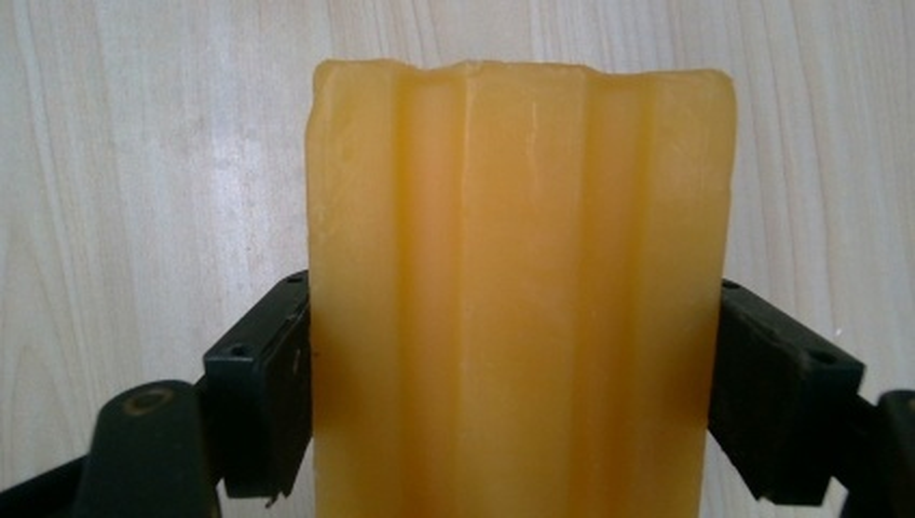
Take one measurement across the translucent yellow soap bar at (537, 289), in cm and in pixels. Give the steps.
Real size ≈ 6.7 cm
Edges: (311, 289), (719, 289)
Apparent size = 719 - 311 = 408 px
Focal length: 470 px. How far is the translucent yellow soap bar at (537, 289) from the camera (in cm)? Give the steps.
Distance = focal length * real size / apparent size = 470 * 6.7 / 408 = 7.7 cm
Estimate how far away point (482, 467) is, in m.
0.076
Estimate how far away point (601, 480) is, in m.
0.078
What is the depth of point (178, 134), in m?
0.169
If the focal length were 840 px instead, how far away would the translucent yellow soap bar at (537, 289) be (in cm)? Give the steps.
Distance = focal length * real size / apparent size = 840 * 6.7 / 408 = 13.8 cm
